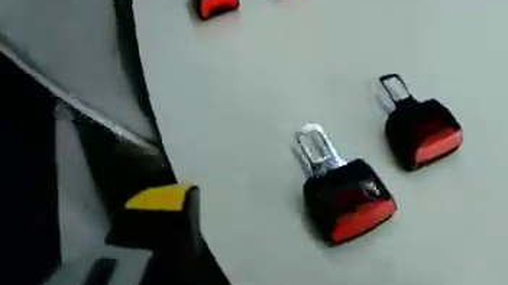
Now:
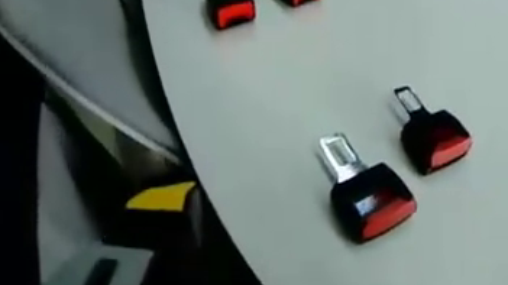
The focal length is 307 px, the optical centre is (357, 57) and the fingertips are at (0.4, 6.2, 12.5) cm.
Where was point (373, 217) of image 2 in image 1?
[349, 218]
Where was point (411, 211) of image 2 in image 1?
[391, 212]
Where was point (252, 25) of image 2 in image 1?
[237, 13]
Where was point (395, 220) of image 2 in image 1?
[374, 221]
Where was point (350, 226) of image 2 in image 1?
[324, 227]
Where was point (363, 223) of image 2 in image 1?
[338, 224]
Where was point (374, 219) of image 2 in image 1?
[349, 219]
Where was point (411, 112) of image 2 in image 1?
[397, 101]
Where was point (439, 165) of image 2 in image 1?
[426, 161]
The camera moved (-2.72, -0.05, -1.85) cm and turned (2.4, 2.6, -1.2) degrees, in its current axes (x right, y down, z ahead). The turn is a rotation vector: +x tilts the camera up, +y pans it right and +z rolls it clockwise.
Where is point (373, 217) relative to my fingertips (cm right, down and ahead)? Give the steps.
Same point in image 1: (349, 218)
Lens distortion: too large to triangulate
Depth ≈ 18.6 cm
Right of the camera ≈ 1.1 cm
Down from the camera ≈ 10.8 cm
From the fingertips = (right, down, depth) - fingertips = (1.1, 10.8, 18.6) - (0.4, 6.2, 12.5) = (0.7, 4.6, 6.1) cm
Would closing now pinch that exact spot? no
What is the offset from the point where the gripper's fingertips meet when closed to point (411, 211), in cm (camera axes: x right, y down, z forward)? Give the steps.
Same point in image 1: (391, 212)
Lens distortion: too large to triangulate
Depth ≈ 20.1 cm
Right of the camera ≈ 4.0 cm
Down from the camera ≈ 11.3 cm
From the fingertips = (right, down, depth) - fingertips = (4.0, 11.3, 20.1) - (0.4, 6.2, 12.5) = (3.6, 5.1, 7.6) cm
Would closing now pinch that exact spot? no
